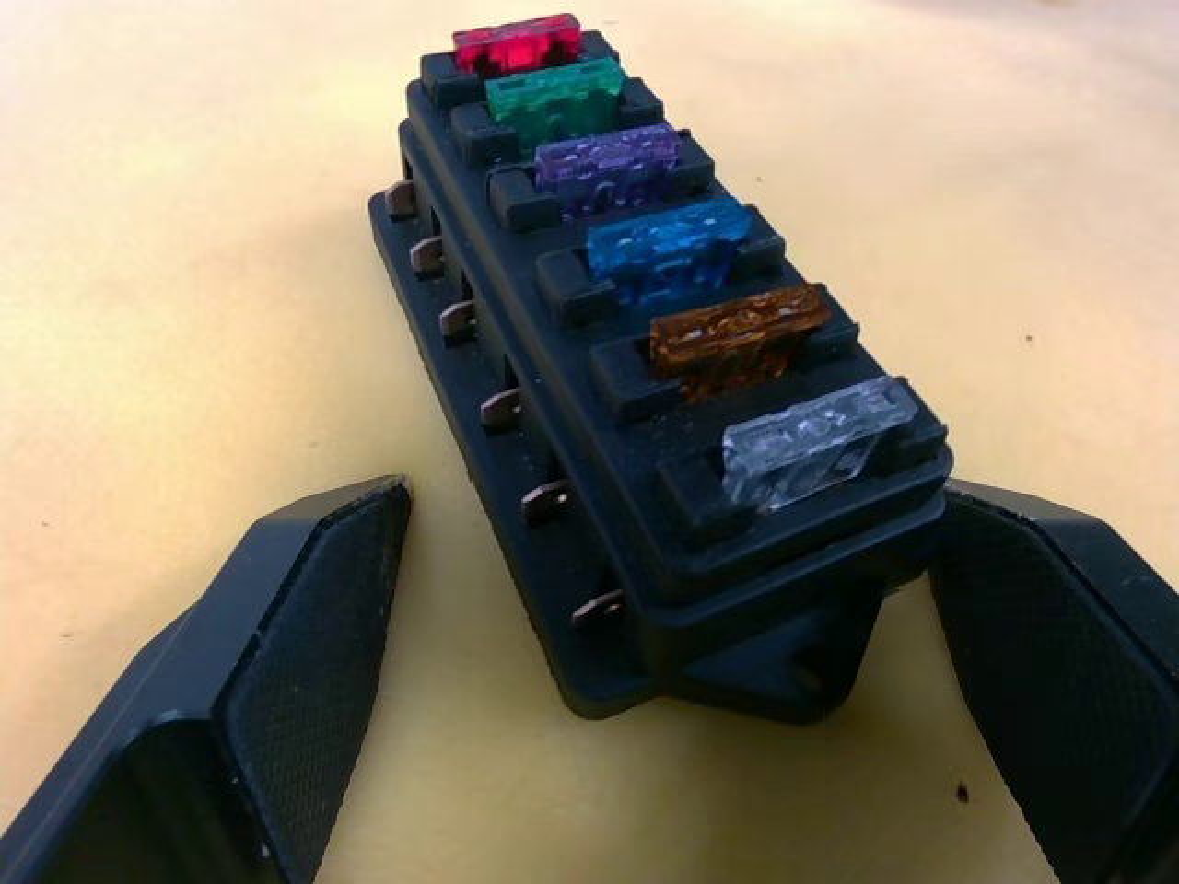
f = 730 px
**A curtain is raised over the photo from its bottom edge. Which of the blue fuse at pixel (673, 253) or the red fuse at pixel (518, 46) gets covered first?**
the blue fuse

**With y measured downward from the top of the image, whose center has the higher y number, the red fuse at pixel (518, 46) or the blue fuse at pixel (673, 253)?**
the blue fuse

